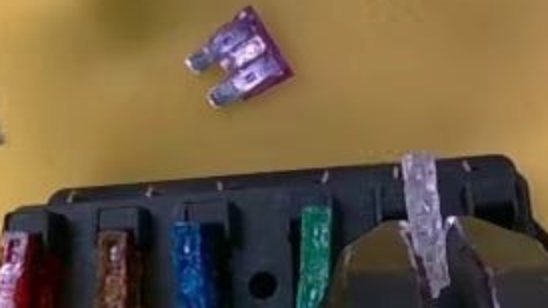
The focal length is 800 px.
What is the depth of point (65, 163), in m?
0.168
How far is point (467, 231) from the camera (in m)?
0.098
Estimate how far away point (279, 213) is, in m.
0.134
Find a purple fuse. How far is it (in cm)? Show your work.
Pixel: (243, 47)
Opposite edges: (216, 30), (256, 93)
Size in pixels = sqrt((256 - 216)^2 + (93 - 30)^2) = 75 px
Actual size: about 1.7 cm
Distance = focal length * actual size / size in pixels = 800 * 1.7 / 75 = 18.1 cm
